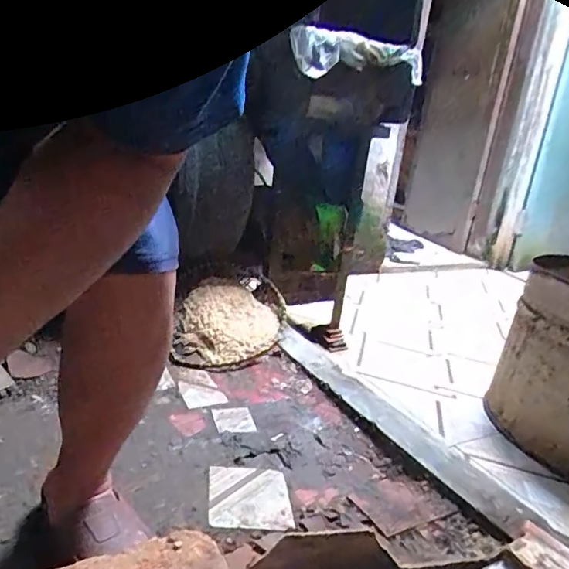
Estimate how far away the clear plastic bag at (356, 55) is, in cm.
124.8
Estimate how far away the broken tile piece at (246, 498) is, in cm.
79.8
